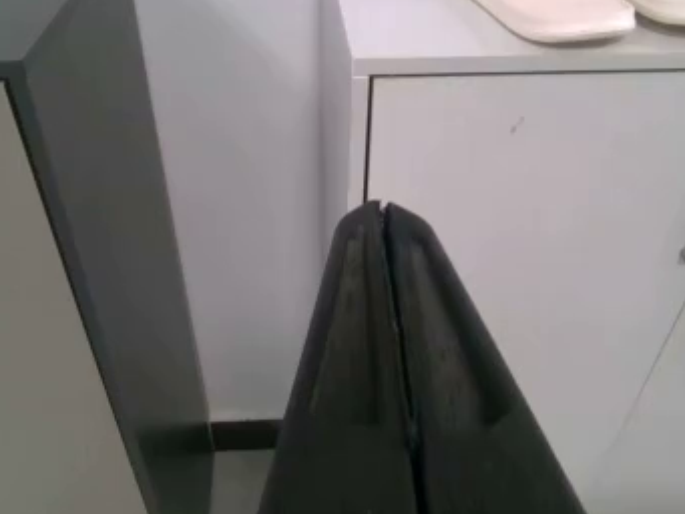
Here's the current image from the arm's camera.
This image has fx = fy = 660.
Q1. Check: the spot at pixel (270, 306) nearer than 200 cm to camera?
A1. Yes

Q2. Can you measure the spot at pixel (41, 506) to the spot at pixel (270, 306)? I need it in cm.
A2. Roughly 32.3 cm

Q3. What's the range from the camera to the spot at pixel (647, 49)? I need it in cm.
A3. Roughly 39.0 cm

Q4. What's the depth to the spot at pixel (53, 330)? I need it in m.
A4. Roughly 0.449 m

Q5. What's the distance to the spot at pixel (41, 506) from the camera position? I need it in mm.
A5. Roughly 561 mm

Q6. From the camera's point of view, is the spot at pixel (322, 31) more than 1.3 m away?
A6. No

